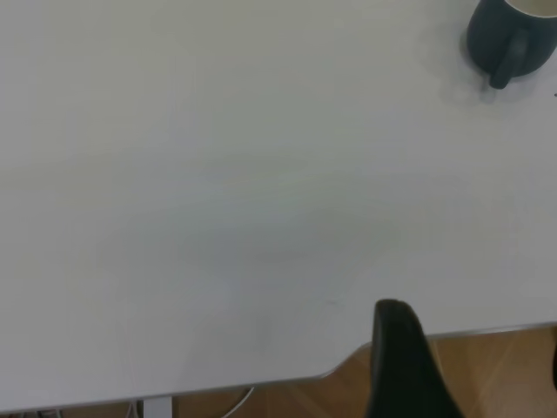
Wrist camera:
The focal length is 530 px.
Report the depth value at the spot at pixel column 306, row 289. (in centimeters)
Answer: roughly 44.3 cm
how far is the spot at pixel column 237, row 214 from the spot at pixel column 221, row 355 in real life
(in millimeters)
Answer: roughly 121 mm
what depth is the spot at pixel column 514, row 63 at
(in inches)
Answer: roughly 18.5 in
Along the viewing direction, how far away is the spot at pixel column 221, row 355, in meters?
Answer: roughly 0.417 m
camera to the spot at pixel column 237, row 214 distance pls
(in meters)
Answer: roughly 0.466 m
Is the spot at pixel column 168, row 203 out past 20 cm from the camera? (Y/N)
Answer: Y
